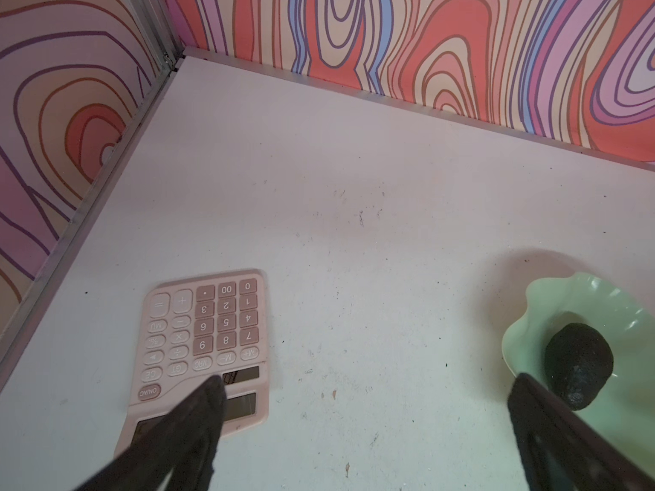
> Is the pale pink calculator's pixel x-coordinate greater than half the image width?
No.
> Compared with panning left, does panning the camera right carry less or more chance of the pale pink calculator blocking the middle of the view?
Less.
